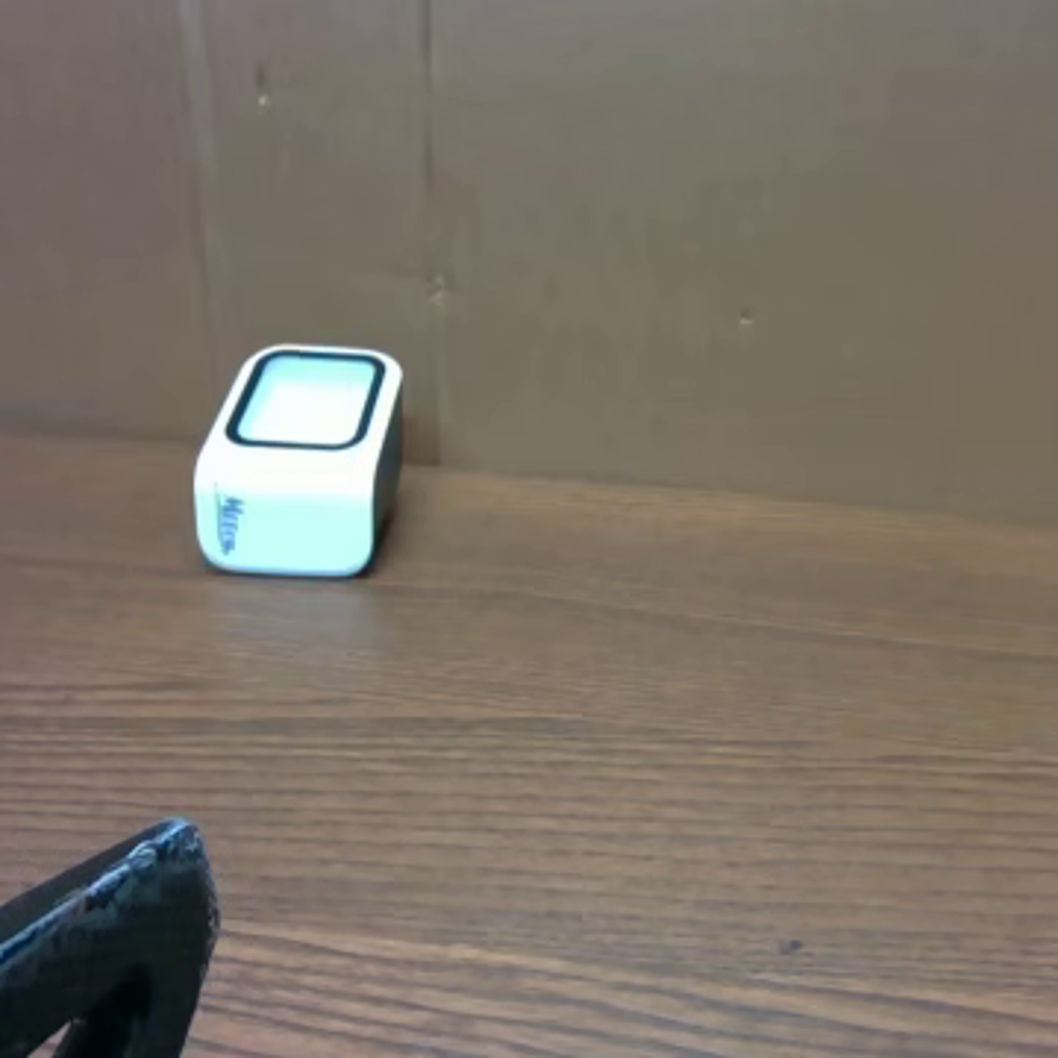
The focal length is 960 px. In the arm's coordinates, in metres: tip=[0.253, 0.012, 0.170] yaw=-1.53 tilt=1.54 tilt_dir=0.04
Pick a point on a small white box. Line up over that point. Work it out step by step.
Small white box: at (301, 456)
Going straight down, the gripper lands: below the picture
Offset right in the picture ≈ -0.178 m
Offset up in the picture ≈ 0.373 m
Picture right, in the arm's axes = (cos(yaw), sin(yaw)) = (cos(-1.53), sin(-1.53)) = (0.041, -0.999)
Picture up, in the arm's axes = (-sin(yaw), cos(yaw)) = (0.999, 0.041)
Move = offset right × picture right + offset up × picture up = -0.178 × (0.041, -0.999) + 0.373 × (0.999, 0.041) = (0.365, 0.193) m
Goal = tip + move = (0.253, 0.012) + (0.365, 0.193) = (0.618, 0.205) m
Length of the move = √(0.365² + 0.193²) = 0.413 m
Lined up before the move (within 0.02 m)? 0.413 ≥ 0.02, so no
